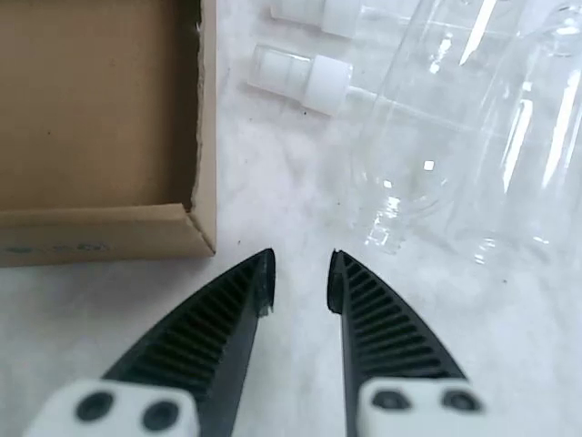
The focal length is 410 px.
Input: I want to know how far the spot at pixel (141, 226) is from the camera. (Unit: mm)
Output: 110 mm.
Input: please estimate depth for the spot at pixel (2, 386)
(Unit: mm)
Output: 148 mm.
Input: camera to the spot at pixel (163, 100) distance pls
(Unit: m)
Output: 0.184 m.
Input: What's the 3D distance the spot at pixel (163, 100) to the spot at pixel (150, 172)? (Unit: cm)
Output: 3.5 cm.
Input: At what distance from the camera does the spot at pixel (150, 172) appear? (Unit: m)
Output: 0.173 m.
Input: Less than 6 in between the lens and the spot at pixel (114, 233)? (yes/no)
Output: Yes.
